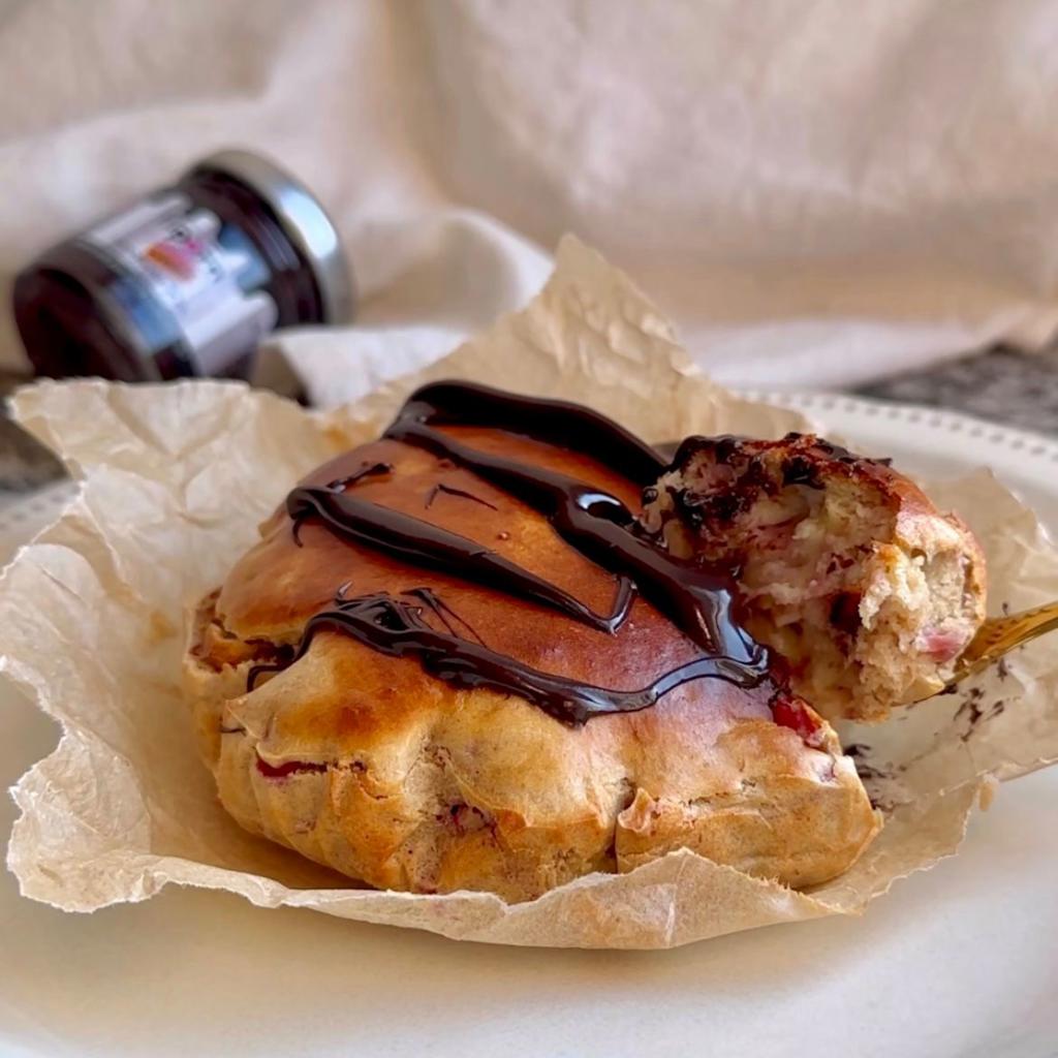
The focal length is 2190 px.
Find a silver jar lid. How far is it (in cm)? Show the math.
Pixel: (297, 224)
Opposite edges: (239, 150), (353, 309)
Span in pixels = √((353 - 239)² + (309 - 150)²) = 196 px
Physical span ≈ 4.0 cm
Depth = focal length · physical span / span in pixels = 2190 · 4.0 / 196 = 44.7 cm
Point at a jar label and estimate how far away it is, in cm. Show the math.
Pixel: (190, 277)
Opposite edges: (131, 208), (252, 349)
Span in pixels = √((252 - 131)² + (349 - 208)²) = 186 px
Physical span ≈ 3.7 cm
Depth = focal length · physical span / span in pixels = 2190 · 3.7 / 186 = 43.6 cm
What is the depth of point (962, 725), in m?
0.32
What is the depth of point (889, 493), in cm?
30.3
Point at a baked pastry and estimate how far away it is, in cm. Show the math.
Pixel: (508, 668)
Opposite edges: (212, 595), (878, 817)
Span in pixels = √((878 - 212)² + (817 - 595)²) = 702 px
Physical span ≈ 9.6 cm
Depth = focal length · physical span / span in pixels = 2190 · 9.6 / 702 = 29.9 cm
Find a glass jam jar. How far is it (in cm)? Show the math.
Pixel: (185, 277)
Opposite edges: (20, 332), (335, 229)
Span in pixels = √((335 - 20)² + (332 - 229)²) = 331 px
Physical span ≈ 6.6 cm
Depth = focal length · physical span / span in pixels = 2190 · 6.6 / 331 = 43.7 cm
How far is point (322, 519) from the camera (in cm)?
32.1
